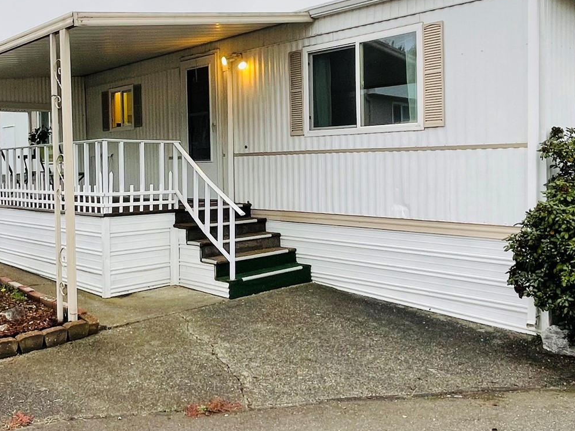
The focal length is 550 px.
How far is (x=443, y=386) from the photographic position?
411 cm

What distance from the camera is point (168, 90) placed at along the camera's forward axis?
27.6 feet

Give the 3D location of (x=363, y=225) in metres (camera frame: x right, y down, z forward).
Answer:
(0.87, 0.10, 6.32)

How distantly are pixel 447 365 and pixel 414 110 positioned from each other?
8.56 feet

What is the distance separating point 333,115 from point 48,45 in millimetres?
3485

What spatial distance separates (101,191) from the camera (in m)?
6.11

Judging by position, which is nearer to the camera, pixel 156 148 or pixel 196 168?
pixel 196 168

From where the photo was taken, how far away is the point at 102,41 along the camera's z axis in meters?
6.49

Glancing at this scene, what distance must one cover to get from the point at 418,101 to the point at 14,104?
7.47 metres

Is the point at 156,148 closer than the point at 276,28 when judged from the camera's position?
No

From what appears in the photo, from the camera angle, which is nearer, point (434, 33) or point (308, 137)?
point (434, 33)

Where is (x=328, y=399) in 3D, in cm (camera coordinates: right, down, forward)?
(28, 125, 389)

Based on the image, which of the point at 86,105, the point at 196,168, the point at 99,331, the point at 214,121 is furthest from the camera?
the point at 86,105

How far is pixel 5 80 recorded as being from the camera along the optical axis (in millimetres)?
9383

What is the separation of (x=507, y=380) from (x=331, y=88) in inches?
145

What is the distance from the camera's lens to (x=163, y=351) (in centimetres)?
467

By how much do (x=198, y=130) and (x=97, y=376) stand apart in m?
4.66

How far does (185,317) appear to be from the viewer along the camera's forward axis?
548cm

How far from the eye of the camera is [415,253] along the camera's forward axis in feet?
19.4

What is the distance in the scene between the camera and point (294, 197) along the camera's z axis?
6.99 m

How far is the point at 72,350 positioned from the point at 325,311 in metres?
2.48

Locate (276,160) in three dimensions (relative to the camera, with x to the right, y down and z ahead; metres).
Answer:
(-0.14, -0.73, 7.12)

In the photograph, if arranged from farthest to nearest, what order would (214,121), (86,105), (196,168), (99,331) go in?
(86,105) → (214,121) → (196,168) → (99,331)
